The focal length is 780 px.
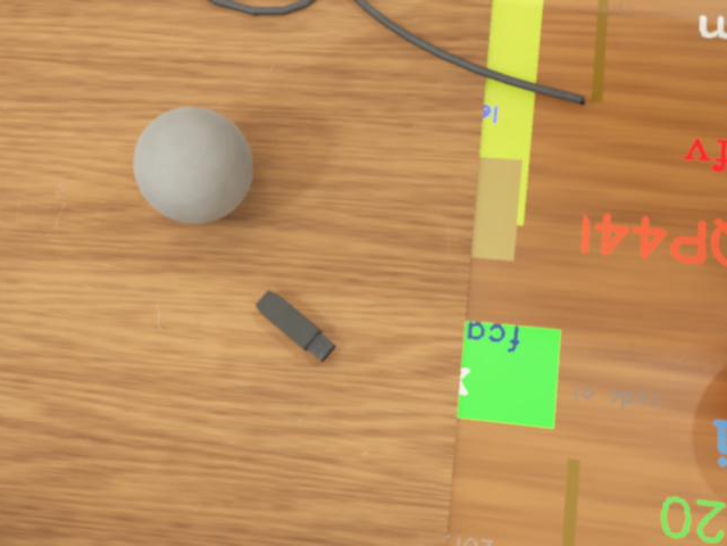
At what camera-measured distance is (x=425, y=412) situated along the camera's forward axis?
0.431 metres

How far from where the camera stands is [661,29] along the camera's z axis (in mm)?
476

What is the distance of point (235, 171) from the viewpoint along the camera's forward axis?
0.440 metres

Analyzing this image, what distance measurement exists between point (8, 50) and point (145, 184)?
19.1 cm

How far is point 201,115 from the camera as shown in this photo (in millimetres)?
439

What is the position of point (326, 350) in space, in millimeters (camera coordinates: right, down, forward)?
(-21, 44, 443)

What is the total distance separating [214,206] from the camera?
0.442 m

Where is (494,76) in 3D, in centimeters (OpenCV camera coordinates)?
(8.0, -12.0, 47.7)

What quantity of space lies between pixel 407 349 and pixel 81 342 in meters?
0.195

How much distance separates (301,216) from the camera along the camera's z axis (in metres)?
0.476

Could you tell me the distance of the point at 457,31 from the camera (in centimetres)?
49.6

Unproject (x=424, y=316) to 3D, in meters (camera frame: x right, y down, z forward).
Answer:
(0.035, 0.025, 0.446)

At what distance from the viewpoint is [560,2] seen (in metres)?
0.492

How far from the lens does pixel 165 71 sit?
1.709ft
